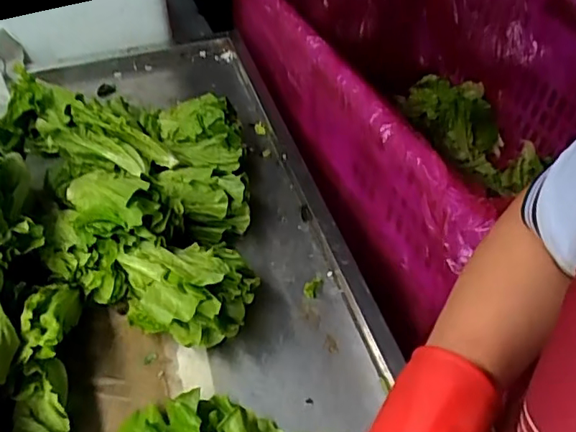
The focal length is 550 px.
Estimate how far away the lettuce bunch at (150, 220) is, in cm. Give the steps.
Edges: (209, 93), (209, 348)
Physical size ≈ 25.6 cm
Size in pixels = 348 - 93 = 255 px
Depth = focal length · physical size / size in pixels = 550 · 25.6 / 255 = 55.2 cm
